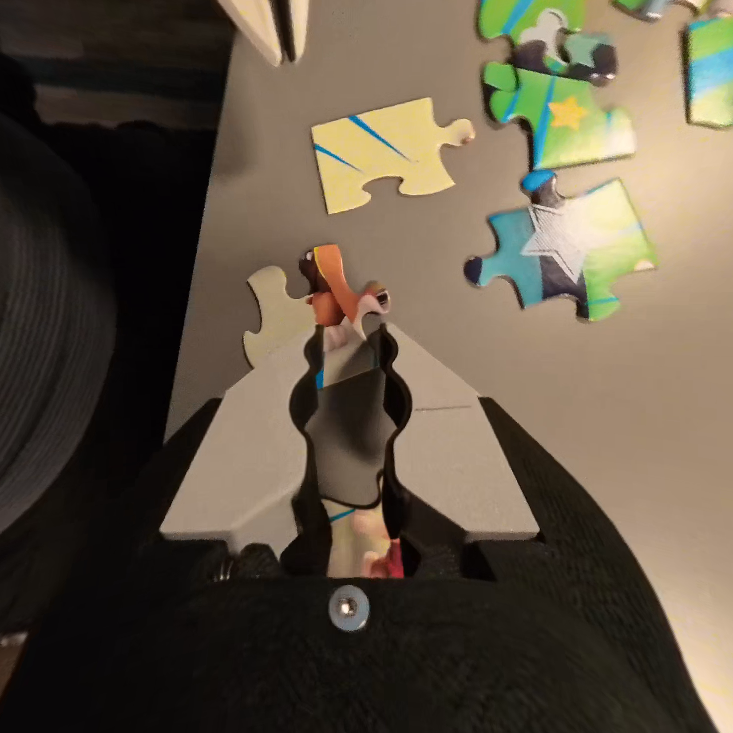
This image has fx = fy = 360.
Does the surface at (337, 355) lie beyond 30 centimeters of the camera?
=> no
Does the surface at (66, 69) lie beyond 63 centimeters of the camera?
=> yes
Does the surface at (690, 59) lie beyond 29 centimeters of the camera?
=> no
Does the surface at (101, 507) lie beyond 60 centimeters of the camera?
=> no
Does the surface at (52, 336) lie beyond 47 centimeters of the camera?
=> no
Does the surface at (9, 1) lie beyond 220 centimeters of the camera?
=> no
